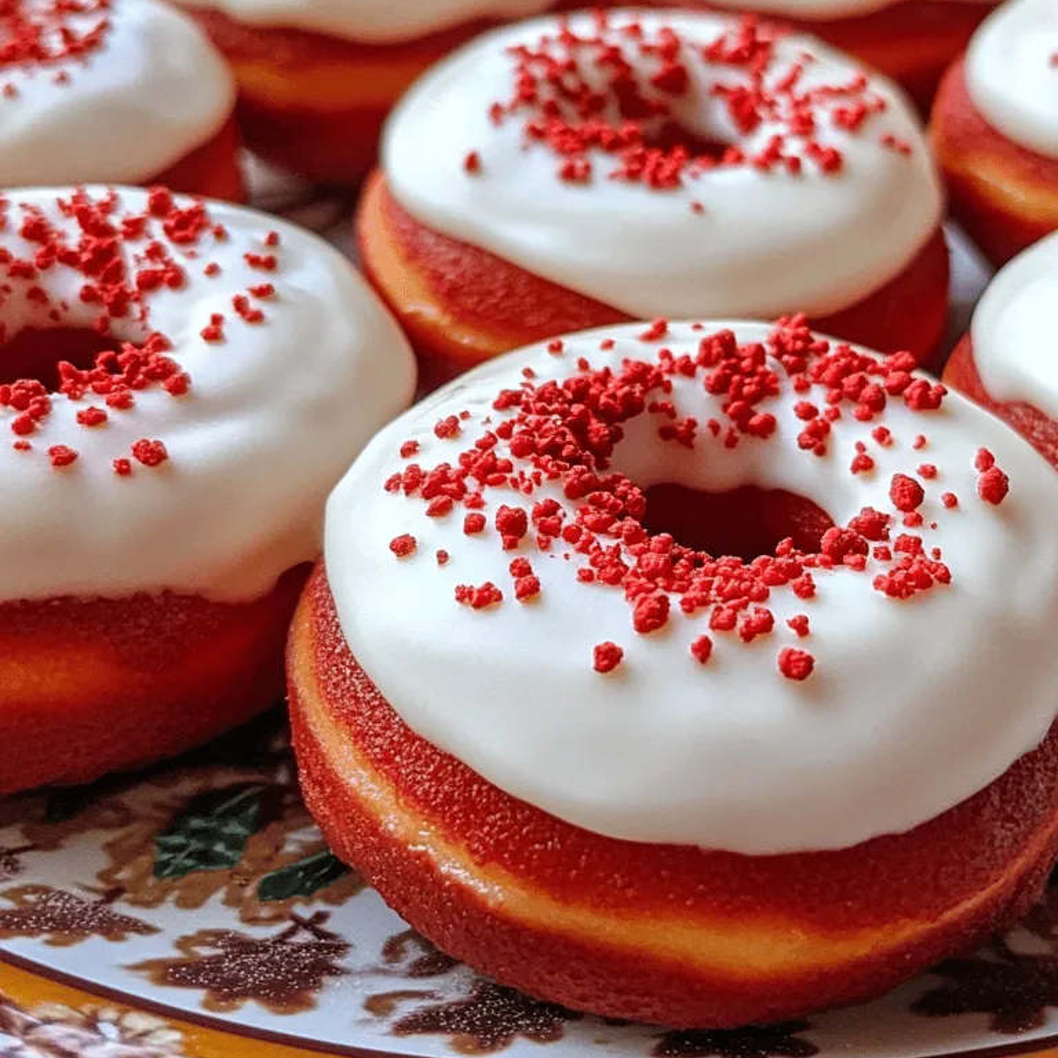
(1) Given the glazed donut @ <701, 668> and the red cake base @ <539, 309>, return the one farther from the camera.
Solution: Of the glazed donut @ <701, 668> and the red cake base @ <539, 309>, the one with the larger depth is the red cake base.
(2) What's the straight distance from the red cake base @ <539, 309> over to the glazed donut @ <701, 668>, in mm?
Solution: Straight-line distance, the red cake base @ <539, 309> to the glazed donut @ <701, 668>: 85 mm.
